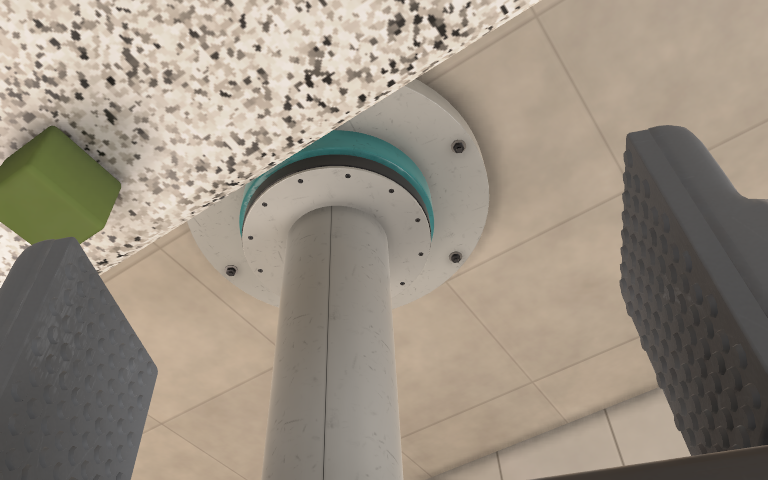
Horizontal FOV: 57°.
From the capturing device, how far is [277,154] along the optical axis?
0.382m

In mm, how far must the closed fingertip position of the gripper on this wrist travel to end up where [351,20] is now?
230

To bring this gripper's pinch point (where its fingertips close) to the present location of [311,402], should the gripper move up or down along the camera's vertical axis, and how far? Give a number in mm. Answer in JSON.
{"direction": "down", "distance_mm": 188}

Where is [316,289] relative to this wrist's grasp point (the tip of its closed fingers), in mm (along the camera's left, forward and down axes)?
(90, 852, 64)

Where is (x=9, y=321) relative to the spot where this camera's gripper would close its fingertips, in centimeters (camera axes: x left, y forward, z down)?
(5.3, -2.4, 0.8)

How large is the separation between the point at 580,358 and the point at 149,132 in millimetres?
1403

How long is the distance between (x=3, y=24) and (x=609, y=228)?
120.5cm

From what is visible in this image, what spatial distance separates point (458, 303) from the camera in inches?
58.18

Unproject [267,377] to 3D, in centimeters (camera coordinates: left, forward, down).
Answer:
(26.6, 160.7, 31.4)

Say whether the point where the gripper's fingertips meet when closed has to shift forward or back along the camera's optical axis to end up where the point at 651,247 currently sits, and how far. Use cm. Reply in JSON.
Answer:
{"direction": "back", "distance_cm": 2.0}

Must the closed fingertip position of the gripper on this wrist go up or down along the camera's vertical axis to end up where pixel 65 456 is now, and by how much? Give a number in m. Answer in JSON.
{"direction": "down", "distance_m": 0.029}

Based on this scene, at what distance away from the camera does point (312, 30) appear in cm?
33.6

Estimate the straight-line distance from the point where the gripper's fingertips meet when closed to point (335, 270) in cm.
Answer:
88.1

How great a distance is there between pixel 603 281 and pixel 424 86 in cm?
59.9

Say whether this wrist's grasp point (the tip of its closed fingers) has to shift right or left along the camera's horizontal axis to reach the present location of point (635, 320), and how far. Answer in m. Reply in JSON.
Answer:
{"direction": "right", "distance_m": 0.049}

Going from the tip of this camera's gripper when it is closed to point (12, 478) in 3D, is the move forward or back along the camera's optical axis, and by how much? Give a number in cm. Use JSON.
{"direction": "back", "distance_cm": 3.5}

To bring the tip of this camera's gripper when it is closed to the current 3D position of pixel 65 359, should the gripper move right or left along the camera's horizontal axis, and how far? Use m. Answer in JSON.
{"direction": "left", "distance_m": 0.047}

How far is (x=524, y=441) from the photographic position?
1803 millimetres

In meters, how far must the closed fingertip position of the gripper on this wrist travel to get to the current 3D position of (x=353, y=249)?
0.922

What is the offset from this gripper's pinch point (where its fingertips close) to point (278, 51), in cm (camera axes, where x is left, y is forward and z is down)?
(4.7, 21.0, -9.6)
